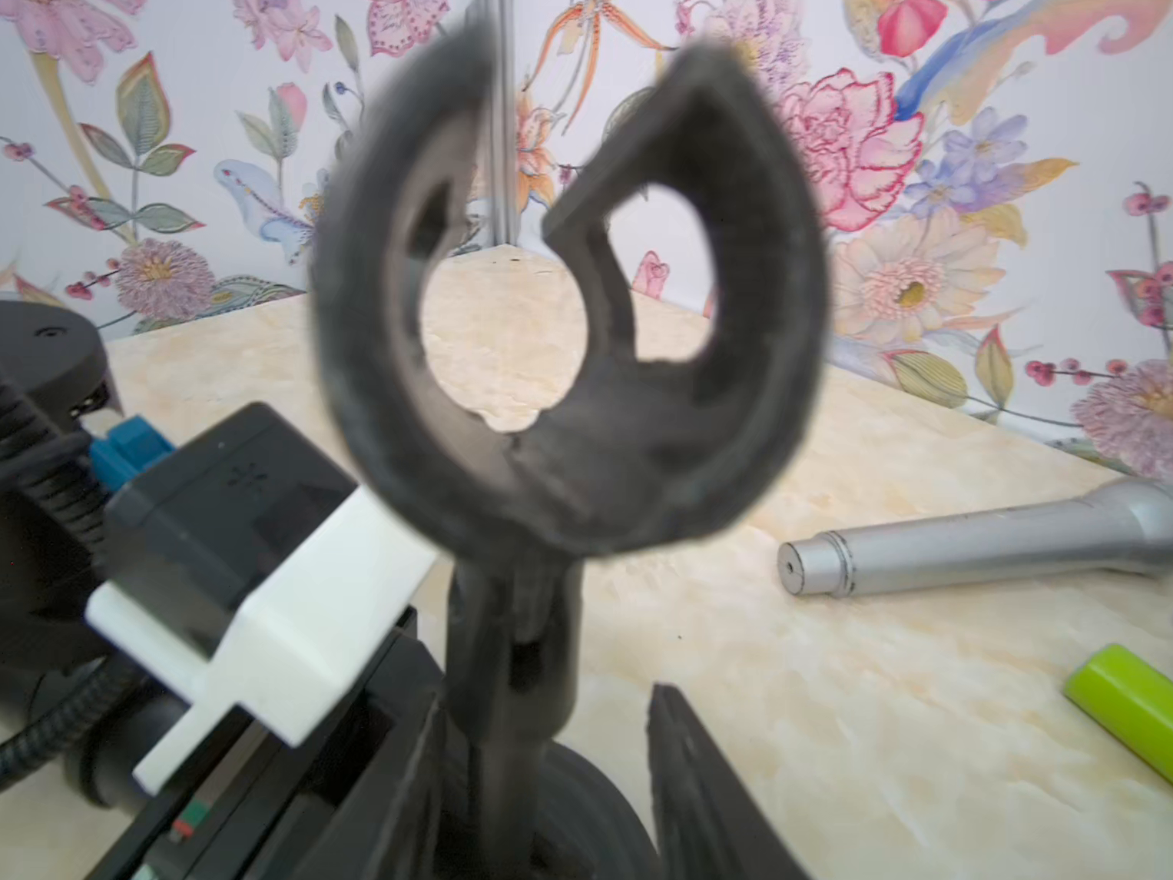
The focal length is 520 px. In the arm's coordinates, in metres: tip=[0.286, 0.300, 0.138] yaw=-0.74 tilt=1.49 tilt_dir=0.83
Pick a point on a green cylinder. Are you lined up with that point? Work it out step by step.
Green cylinder: pixel (1114, 673)
Going straight down, the gripper lands at: (550, 723)
Error right in the image: about 0.241 m
Error up in the image: about 0.086 m
Image right, in the arm's axes = (cos(yaw), sin(yaw)) = (cos(-0.74), sin(-0.74)) = (0.738, -0.674)
Image up, in the arm's axes = (-sin(yaw), cos(yaw)) = (0.674, 0.738)
Move = error right * image right + error up * image up = 0.241 * (0.738, -0.674) + 0.086 * (0.674, 0.738) = (0.236, -0.099) m
Goal = tip + move = (0.286, 0.300) + (0.236, -0.099) = (0.522, 0.201) m
Distance to move = sqrt(0.236^2 + (-0.099)^2) = 0.256 m
Lined up (within 0.02 m)? 0.256 >= 0.02, so no
